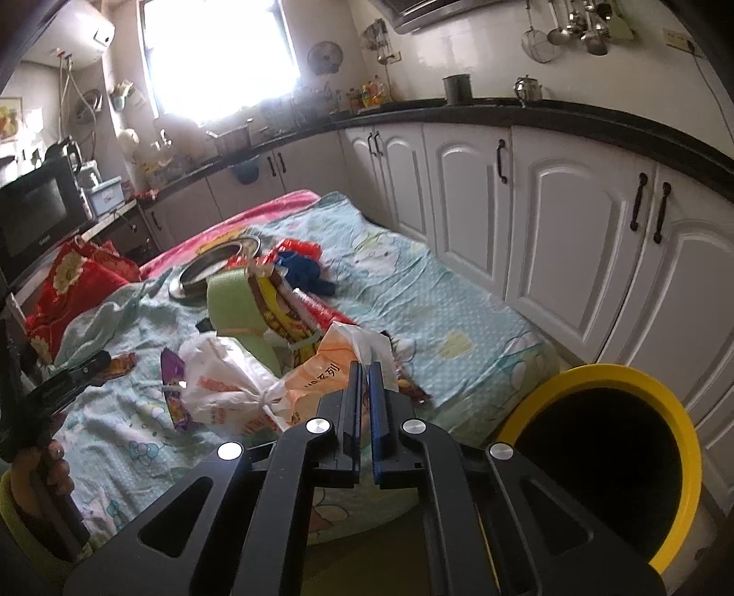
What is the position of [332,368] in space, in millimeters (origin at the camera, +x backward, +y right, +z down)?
(-133, -16, 32)

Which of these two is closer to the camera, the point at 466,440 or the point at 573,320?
the point at 466,440

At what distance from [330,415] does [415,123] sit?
1077 millimetres

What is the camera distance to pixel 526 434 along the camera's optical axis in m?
0.236

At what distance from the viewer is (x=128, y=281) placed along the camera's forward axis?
1.543ft

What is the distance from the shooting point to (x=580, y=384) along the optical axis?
223mm

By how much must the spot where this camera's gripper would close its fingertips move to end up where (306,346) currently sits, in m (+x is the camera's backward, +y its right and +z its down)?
(-0.088, -0.047, -0.001)

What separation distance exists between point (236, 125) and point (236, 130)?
0.456m

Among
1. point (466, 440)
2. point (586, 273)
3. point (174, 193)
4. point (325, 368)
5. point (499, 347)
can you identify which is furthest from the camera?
point (174, 193)

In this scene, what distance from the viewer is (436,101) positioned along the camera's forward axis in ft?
3.630

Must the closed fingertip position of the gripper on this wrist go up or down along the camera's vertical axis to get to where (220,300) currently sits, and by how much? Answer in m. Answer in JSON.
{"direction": "up", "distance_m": 0.038}

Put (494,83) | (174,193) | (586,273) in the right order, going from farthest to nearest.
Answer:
(174,193), (494,83), (586,273)

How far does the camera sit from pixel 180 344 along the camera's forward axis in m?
0.313

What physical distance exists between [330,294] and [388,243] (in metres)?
0.121

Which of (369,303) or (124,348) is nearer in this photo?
(369,303)

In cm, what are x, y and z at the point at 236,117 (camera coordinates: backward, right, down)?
(-157.4, -94.2, -134.4)

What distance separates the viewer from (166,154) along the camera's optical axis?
1308 mm

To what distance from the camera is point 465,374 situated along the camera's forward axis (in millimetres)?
215

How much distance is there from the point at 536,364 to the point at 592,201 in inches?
19.64

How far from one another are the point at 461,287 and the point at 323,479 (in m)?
0.268

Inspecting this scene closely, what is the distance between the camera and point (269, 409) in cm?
15.1

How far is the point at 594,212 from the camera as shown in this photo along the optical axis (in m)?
0.449

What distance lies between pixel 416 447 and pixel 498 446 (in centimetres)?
2.5

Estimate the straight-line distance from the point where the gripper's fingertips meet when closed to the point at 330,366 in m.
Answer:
0.019

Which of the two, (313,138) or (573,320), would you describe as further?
(313,138)

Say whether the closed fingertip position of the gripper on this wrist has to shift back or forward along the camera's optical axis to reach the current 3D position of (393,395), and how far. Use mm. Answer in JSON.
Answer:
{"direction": "back", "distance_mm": 29}

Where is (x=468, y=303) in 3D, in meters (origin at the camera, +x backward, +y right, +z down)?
(-0.279, 0.108, 0.002)
